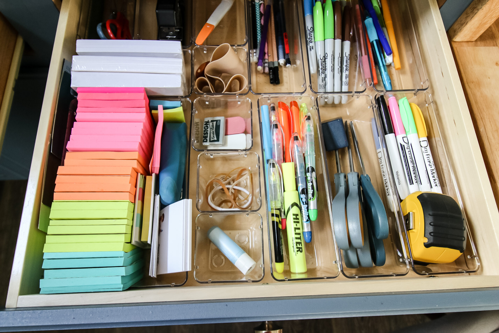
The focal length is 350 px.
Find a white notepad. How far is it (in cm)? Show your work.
Location: (132, 81)
Opposite edges: (71, 77), (184, 85)
Apparent size = sqrt((184 - 71)**2 + (85 - 77)**2) = 113 px
Real size ~ 13.0 cm
Depth = focal length * real size / apparent size = 350 * 13.0 / 113 = 40.3 cm
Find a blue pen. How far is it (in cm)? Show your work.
Location: (301, 183)
Opposite edges: (294, 133), (308, 242)
Apparent size = sqrt((308 - 294)**2 + (242 - 133)**2) = 110 px
Real size ~ 12.7 cm
Depth = focal length * real size / apparent size = 350 * 12.7 / 110 = 40.4 cm
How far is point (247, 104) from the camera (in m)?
0.467
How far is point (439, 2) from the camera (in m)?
0.454
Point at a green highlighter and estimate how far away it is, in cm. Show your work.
Location: (294, 220)
Opposite edges: (288, 162), (299, 272)
Apparent size = sqrt((299 - 288)**2 + (272 - 162)**2) = 111 px
Real size ~ 12.1 cm
Depth = focal length * real size / apparent size = 350 * 12.1 / 111 = 38.2 cm
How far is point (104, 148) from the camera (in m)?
0.363
